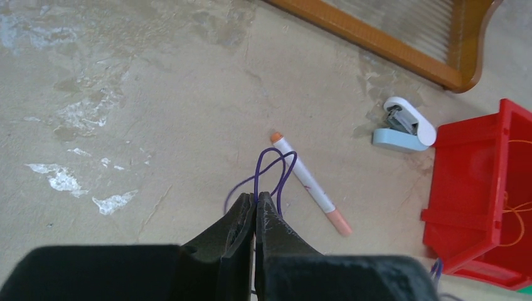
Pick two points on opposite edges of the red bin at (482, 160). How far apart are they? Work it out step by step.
Real size ~ 17.2 cm
Edges: (476, 118), (476, 279)
Apparent size = 279 - 118 = 161 px
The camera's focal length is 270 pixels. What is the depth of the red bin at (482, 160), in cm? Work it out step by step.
Distance = focal length * real size / apparent size = 270 * 17.2 / 161 = 28.8 cm
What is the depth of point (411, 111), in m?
0.286
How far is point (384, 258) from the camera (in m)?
0.032
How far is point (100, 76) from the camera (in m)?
0.213
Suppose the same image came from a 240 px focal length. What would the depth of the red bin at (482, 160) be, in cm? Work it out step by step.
Distance = focal length * real size / apparent size = 240 * 17.2 / 161 = 25.6 cm
